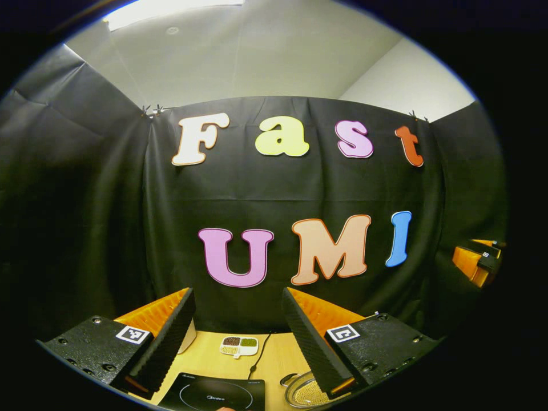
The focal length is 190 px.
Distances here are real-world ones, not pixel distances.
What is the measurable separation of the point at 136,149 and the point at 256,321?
3.747 feet

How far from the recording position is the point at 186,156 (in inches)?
31.54

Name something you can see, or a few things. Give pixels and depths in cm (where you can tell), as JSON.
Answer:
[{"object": "white dish", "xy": [240, 345], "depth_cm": 53.3}, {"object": "black cooktop", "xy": [215, 393]}, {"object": "table", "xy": [210, 357]}, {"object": "shiny pot", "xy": [303, 391]}]

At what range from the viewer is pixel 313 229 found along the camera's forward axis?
0.698 metres

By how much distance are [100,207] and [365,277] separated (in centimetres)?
118.0

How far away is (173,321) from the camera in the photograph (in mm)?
84

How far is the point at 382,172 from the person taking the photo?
2.559 feet

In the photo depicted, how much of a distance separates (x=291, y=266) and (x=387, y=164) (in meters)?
0.739

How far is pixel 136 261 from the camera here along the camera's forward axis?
61.1 cm

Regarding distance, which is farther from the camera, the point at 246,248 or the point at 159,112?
the point at 159,112

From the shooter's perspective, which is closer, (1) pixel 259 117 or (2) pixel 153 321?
(2) pixel 153 321

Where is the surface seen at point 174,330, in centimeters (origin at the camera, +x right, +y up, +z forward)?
(-6.0, -9.7, 8.1)

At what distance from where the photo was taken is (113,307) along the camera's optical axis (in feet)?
1.220

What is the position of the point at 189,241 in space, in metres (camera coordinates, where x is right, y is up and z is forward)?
(-0.354, -0.175, 0.702)

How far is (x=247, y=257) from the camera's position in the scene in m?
0.696

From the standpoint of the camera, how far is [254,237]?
0.698 m

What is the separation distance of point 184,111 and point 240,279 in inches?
43.88

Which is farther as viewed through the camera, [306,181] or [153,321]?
[306,181]
